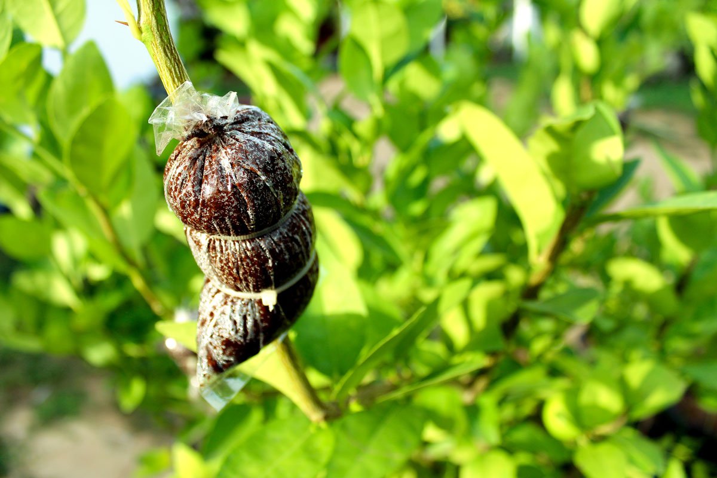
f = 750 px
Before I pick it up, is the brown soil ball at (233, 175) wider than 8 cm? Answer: No.
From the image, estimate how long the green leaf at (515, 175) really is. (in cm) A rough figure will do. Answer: Lengthwise, the green leaf at (515, 175) comes in at around 7 cm.
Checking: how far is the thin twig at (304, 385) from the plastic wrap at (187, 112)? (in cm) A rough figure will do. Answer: Taking depth into account, the thin twig at (304, 385) and the plastic wrap at (187, 112) are 13 cm apart.
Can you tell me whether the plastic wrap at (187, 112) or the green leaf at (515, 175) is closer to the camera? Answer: The plastic wrap at (187, 112) and the green leaf at (515, 175) differ in depth, and the closer of them is the plastic wrap.
